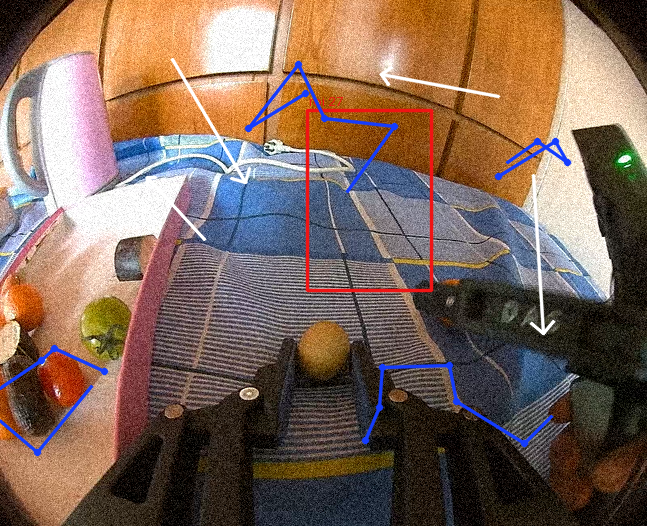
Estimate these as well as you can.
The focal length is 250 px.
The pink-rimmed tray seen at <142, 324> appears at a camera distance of 9.5 cm.
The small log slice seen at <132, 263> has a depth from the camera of 11.6 cm.
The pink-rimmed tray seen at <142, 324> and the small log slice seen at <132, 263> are 4.6 cm apart.
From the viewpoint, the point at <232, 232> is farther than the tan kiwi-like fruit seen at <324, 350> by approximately 9.7 cm.
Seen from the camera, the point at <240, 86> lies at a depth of 32.5 cm.
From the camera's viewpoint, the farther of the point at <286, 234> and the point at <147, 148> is the point at <147, 148>.
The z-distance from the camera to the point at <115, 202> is 19.0 cm.
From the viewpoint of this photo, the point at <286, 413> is 7.7 cm away.
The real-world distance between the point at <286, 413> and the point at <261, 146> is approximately 45.7 cm.
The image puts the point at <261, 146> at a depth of 40.7 cm.
